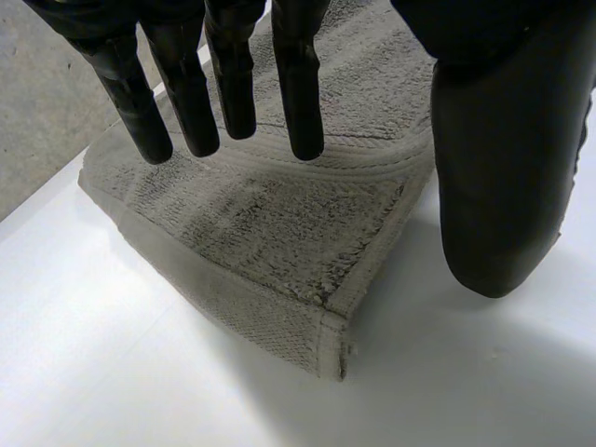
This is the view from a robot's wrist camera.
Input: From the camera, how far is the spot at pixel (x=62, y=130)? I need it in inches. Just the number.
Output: 22.5
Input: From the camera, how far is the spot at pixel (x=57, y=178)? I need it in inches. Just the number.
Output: 21.7
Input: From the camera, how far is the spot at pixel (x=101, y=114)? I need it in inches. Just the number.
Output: 23.4
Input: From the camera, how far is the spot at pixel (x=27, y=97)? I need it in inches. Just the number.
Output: 21.1
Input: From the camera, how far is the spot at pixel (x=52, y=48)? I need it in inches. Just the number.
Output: 21.1
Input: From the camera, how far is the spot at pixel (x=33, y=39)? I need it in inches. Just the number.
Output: 20.6
